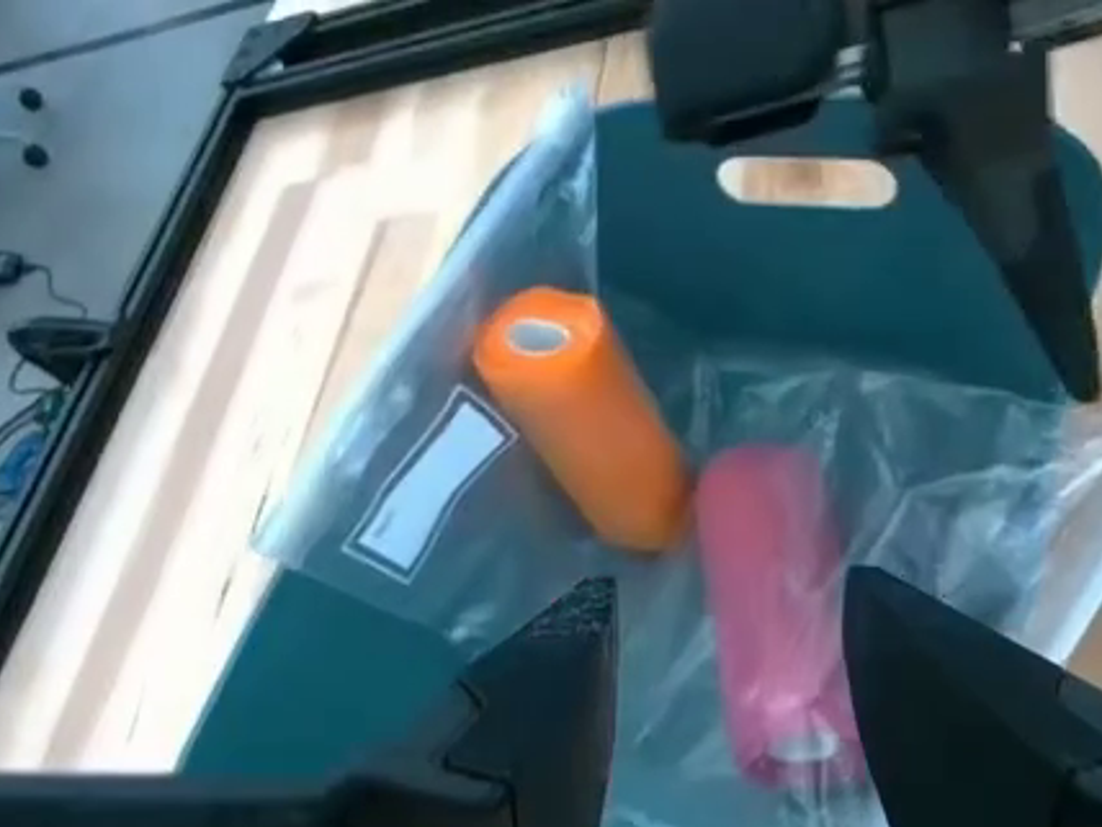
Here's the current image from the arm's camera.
**in the image, relative to the orange roll at (554, 364), is the pink roll at (771, 555) left or right?**
right

**In the picture, does the path from the pink roll at (771, 555) to the orange roll at (554, 364) go down or up?**
up

**If the white label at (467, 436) were picked up and set down at the pink roll at (771, 555), which way would it have moved across the image: left or right?**
right

**Is a gripper opening of 9.7 centimetres wide enough to fit around the orange roll at (554, 364)? Return a boolean.**
true

